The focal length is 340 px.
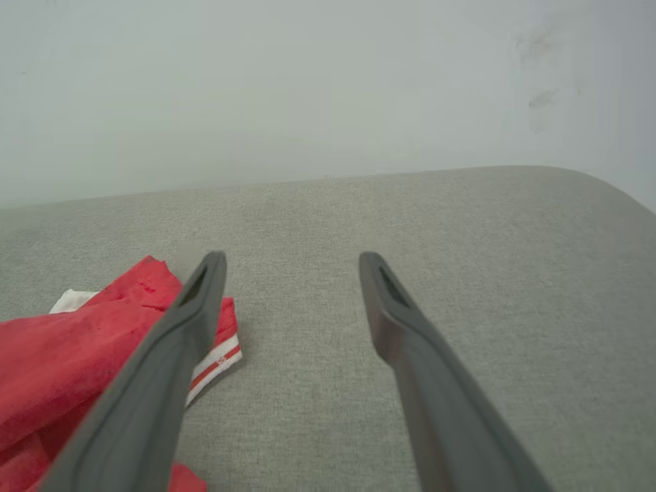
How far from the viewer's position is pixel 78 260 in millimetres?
305

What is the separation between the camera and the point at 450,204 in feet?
1.194

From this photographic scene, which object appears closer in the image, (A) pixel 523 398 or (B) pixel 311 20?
(A) pixel 523 398

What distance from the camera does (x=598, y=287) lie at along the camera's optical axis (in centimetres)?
27.0

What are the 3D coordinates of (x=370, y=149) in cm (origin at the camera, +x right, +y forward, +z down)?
(7.4, 60.9, -17.3)

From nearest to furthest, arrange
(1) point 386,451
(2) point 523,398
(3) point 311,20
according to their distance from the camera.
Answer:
(1) point 386,451 < (2) point 523,398 < (3) point 311,20

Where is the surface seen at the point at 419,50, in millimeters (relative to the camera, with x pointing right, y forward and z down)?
(138, 514, -296)

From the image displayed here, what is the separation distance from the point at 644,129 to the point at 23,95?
1.085 metres

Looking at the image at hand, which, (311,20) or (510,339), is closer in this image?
(510,339)

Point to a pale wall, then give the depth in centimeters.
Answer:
[193,102], 53.9 centimeters

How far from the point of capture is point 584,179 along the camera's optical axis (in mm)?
426

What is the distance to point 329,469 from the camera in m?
0.174

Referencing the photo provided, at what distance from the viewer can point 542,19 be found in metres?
0.499

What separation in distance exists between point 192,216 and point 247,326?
18.1 centimetres

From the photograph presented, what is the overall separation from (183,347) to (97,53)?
62.3 centimetres

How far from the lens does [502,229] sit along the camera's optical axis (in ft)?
1.080

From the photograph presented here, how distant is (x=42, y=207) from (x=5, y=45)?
298 millimetres

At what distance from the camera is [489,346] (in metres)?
0.229
